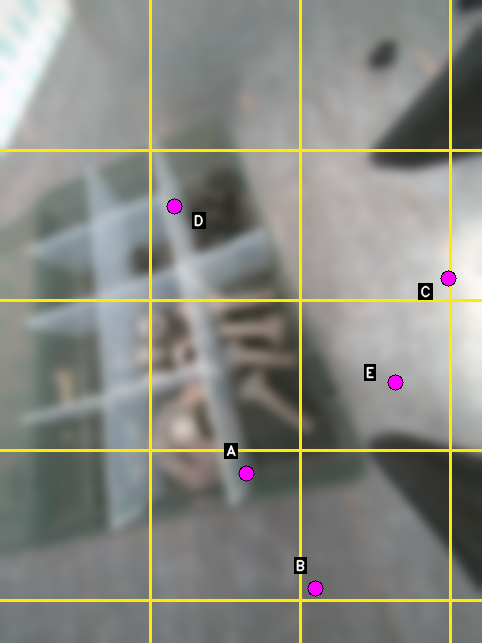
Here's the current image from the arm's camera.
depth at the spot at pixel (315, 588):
17.1 centimetres
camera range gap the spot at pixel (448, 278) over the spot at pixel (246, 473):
2.8 centimetres
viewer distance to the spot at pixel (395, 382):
19.0 centimetres
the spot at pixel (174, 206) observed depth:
23.2 centimetres
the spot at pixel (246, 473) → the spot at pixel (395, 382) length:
11.0 centimetres
